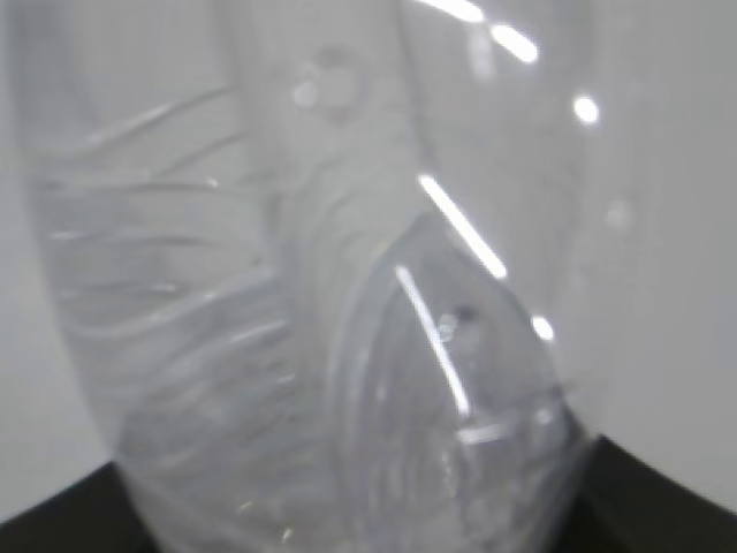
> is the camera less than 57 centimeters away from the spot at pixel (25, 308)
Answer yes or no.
yes
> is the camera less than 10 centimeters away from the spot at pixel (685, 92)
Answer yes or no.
no
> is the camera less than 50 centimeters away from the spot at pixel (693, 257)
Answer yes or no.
yes
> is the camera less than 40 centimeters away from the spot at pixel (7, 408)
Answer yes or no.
yes
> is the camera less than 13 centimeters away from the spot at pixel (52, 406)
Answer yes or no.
no
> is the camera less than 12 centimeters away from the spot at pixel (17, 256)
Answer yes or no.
no
